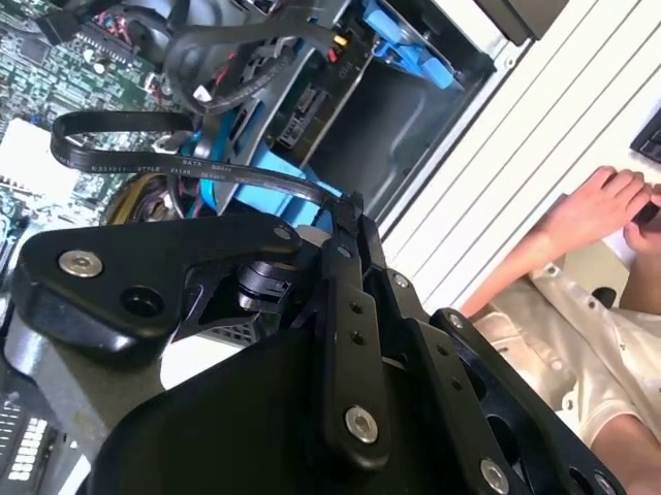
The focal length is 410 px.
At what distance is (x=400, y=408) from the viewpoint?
80mm

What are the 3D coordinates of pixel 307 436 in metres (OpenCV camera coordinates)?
(-0.003, 0.030, 0.065)

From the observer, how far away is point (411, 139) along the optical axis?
0.213 meters

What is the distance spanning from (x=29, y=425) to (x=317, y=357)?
348mm

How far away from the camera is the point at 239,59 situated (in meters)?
0.207

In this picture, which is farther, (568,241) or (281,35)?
(568,241)

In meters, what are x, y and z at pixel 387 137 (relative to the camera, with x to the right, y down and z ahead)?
(0.033, -0.061, 0.229)

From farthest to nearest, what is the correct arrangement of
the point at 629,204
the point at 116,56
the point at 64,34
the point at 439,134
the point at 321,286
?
the point at 629,204
the point at 116,56
the point at 64,34
the point at 439,134
the point at 321,286

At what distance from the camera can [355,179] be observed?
23.6cm

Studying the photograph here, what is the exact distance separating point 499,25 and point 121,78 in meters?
0.225

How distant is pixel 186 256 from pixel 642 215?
0.695 meters

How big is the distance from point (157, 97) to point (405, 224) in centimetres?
25.0

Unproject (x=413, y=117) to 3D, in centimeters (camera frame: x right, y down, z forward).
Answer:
(4.5, -7.0, 21.9)

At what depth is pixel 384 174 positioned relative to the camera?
8.56 inches

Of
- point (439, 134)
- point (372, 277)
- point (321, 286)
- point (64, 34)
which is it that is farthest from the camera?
point (64, 34)

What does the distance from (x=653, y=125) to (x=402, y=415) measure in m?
0.679

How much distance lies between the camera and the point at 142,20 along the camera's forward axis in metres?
0.241

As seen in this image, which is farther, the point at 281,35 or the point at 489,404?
the point at 281,35

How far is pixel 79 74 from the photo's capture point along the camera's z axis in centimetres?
25.2

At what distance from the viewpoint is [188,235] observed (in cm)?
9.1

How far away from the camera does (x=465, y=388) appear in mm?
81

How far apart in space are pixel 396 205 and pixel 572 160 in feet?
1.108

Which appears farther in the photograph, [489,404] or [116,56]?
[116,56]
